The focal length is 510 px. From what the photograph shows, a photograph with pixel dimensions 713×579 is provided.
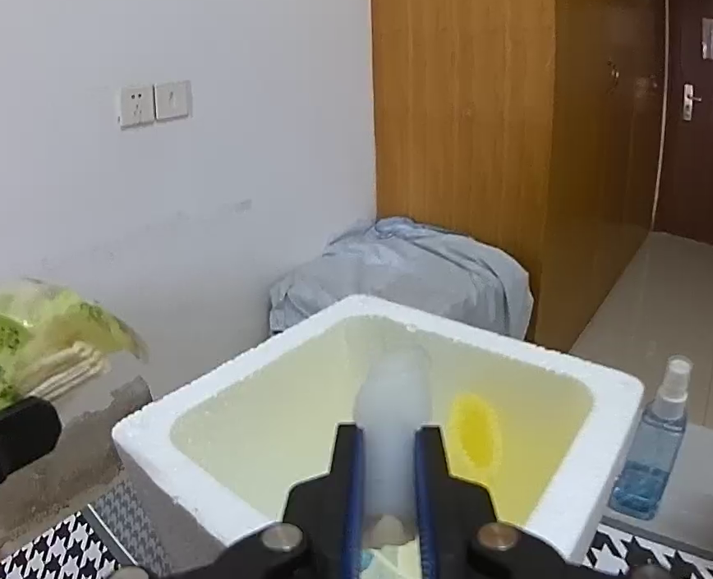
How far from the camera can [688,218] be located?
9.973 ft

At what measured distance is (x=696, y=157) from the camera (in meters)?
2.862

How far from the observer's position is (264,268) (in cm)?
136.6

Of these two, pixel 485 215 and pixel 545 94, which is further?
pixel 485 215

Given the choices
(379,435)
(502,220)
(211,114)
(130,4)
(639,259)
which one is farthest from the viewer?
(639,259)

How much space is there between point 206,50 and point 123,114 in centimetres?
25.6

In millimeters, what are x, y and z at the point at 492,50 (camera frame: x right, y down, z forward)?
(358, -653, 1223)

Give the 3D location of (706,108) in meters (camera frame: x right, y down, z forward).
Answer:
(2.379, -1.287, 2.698)

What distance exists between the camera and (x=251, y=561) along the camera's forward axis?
7.1 centimetres

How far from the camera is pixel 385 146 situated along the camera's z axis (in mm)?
1570

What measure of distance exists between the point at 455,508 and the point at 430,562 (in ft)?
0.048

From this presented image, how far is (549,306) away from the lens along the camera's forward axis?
1512mm

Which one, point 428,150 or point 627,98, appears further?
point 627,98

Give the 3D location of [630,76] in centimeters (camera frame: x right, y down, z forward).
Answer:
(122.6, -98.8, 190.1)

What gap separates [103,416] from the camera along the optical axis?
1.051 m

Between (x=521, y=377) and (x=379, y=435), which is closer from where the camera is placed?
(x=379, y=435)

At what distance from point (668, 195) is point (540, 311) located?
2.471m

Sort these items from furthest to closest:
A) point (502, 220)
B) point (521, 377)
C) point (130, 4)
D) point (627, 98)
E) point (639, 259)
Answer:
point (639, 259) > point (627, 98) > point (502, 220) > point (130, 4) > point (521, 377)

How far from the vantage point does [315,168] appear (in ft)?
4.648

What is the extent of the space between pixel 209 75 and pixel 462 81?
691mm

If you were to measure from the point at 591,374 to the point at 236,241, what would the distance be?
3.753 ft

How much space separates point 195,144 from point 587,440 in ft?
3.638

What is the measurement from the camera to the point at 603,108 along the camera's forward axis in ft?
5.172
